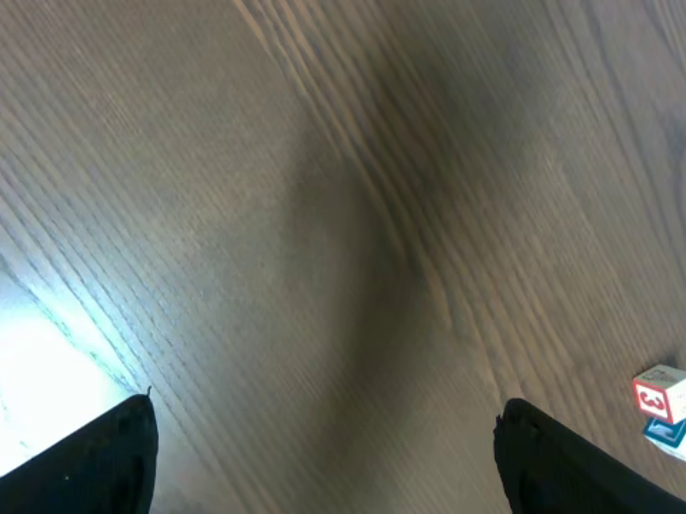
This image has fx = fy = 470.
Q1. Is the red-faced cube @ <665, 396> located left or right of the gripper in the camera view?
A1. right

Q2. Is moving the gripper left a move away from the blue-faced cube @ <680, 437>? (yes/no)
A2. yes

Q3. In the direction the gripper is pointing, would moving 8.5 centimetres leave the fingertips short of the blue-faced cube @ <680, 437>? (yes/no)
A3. yes

